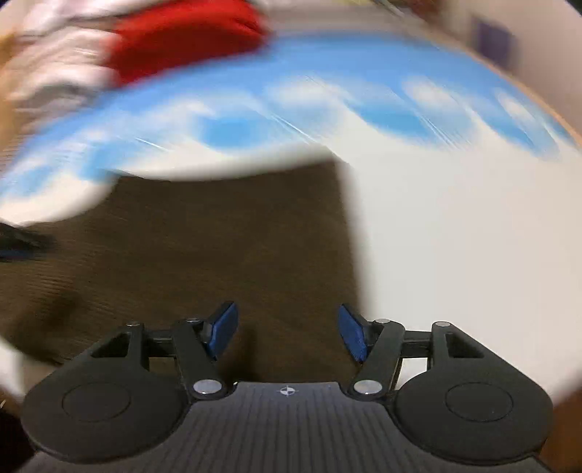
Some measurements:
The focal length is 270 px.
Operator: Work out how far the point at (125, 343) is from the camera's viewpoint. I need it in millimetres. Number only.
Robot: 78
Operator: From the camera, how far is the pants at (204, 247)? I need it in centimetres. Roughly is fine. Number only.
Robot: 27
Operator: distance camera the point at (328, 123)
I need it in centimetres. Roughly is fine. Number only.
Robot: 46
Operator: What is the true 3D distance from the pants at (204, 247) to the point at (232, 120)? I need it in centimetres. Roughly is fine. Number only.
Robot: 33
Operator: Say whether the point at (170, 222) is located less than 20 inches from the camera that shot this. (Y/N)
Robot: Y
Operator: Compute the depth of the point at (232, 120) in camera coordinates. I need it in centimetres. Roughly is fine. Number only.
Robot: 49
